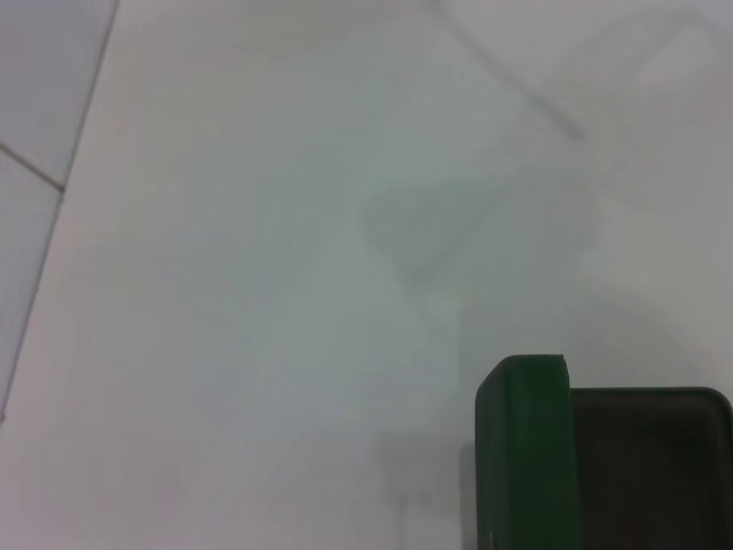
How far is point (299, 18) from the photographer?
0.436m

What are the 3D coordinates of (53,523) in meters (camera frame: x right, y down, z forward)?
(-0.152, 0.122, 0.351)

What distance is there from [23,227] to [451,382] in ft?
0.924

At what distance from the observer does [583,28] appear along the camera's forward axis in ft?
1.174

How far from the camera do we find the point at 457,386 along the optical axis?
303 millimetres

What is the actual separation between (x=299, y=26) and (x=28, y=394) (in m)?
0.268

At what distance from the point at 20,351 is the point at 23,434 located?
0.181 ft

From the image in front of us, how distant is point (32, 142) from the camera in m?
0.437

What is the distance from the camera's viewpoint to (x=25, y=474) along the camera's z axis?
370 millimetres

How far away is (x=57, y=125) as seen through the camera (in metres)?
0.460

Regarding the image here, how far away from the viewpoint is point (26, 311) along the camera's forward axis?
421 mm

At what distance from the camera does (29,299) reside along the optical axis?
424 mm

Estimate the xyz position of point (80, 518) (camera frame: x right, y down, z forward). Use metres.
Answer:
(-0.137, 0.118, 0.346)

